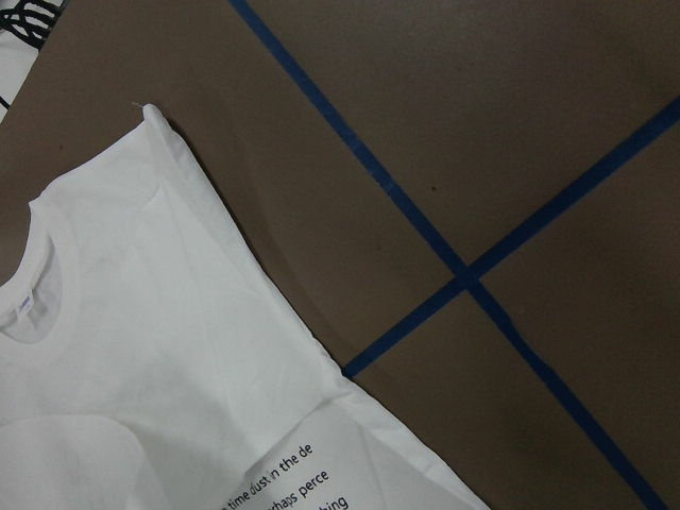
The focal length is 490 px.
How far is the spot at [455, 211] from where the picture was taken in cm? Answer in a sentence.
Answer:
The spot at [455, 211] has a depth from the camera of 31.2cm.
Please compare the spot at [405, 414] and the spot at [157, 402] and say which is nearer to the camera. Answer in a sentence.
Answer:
Comparing the spot at [405, 414] and the spot at [157, 402], the smaller distance from the camera belongs to the spot at [405, 414].
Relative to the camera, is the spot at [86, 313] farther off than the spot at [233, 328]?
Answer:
Yes
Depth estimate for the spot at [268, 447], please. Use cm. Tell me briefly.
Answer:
The spot at [268, 447] is at a depth of 38.2cm.
